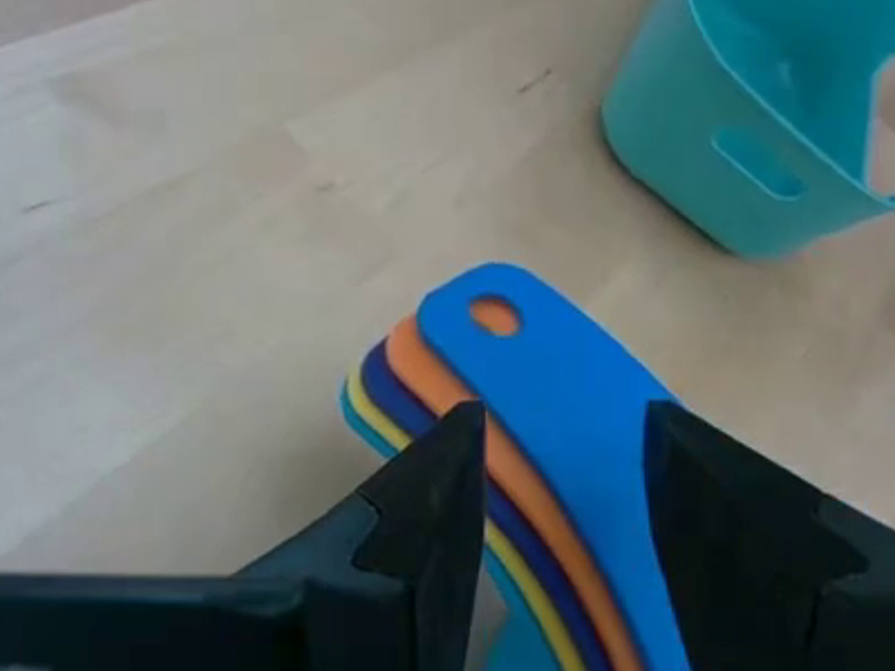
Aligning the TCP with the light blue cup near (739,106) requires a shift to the right.
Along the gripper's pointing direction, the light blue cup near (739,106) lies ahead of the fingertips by 0.121m.
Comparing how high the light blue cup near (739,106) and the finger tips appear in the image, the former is higher.
